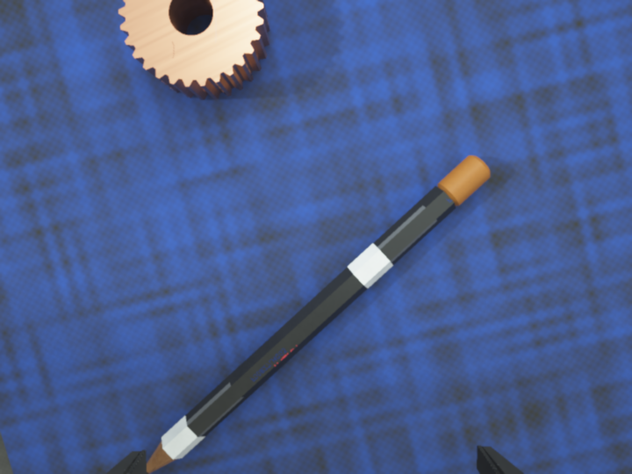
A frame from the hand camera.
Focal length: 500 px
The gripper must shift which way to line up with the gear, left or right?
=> Left.
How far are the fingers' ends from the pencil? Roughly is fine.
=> 4 cm.
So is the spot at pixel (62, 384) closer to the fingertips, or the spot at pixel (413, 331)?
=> The spot at pixel (413, 331).
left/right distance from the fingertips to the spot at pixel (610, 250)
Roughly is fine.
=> Right: 9 cm.
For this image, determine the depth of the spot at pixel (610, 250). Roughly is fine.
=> 16 cm.
